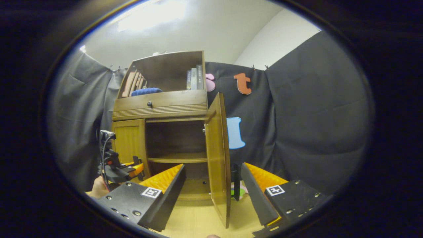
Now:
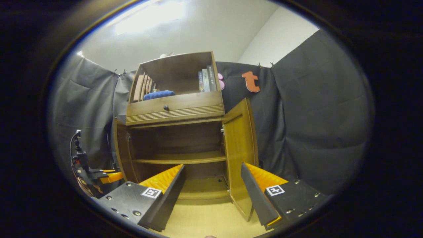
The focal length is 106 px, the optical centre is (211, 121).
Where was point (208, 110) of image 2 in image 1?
[191, 109]
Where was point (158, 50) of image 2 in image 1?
[154, 48]
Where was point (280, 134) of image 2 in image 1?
[270, 138]
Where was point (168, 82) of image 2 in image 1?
[158, 80]
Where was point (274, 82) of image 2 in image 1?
[267, 85]
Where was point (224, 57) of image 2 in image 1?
[220, 59]
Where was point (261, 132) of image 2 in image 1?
[250, 135]
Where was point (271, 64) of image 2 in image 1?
[266, 66]
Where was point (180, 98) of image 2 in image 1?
[165, 95]
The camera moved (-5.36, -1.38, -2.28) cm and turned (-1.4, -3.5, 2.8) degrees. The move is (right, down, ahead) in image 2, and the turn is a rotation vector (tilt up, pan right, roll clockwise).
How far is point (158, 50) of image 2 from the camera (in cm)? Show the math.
In image 1: (154, 48)
Lens distortion: too large to triangulate
Depth by eye ≈ 155.5 cm
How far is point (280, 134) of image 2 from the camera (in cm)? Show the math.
In image 1: (270, 138)
Lens distortion: too large to triangulate
Depth by eye ≈ 91.7 cm
